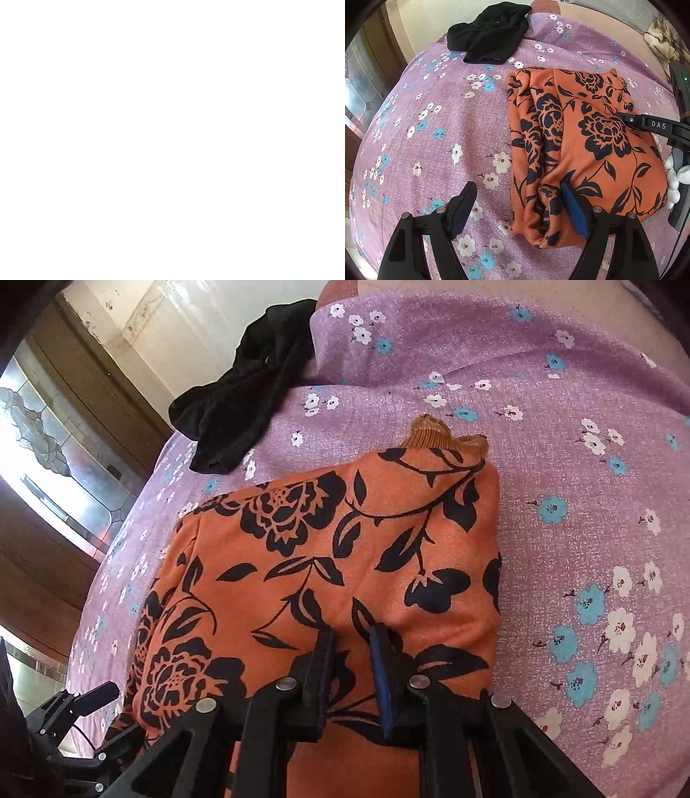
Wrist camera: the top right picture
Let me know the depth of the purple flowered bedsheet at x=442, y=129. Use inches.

7.4in.

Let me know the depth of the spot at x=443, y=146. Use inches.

6.8in.

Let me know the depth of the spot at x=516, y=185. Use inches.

5.0in.

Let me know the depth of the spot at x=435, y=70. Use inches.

11.3in.

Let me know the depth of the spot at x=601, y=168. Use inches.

4.1in.

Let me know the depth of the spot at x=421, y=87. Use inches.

10.1in.

